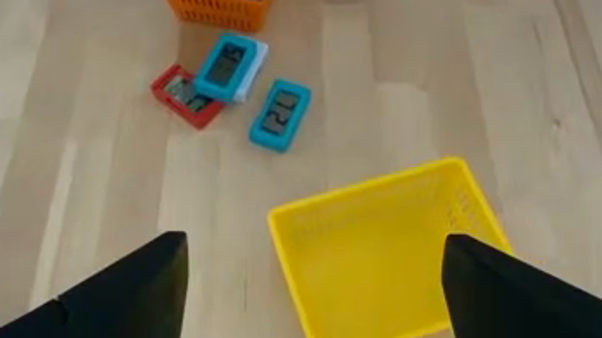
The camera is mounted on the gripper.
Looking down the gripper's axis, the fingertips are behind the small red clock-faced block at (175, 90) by 41 cm.
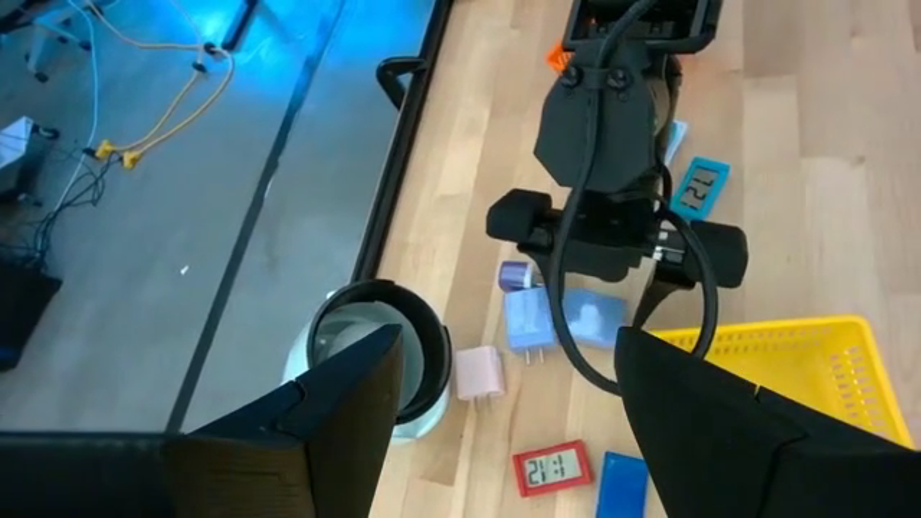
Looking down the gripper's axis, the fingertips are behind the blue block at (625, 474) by 20 cm.
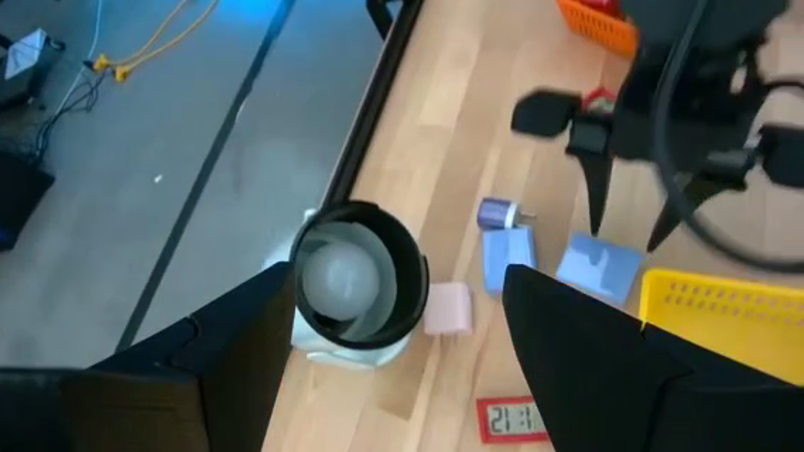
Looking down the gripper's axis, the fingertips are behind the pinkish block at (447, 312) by 26 cm.
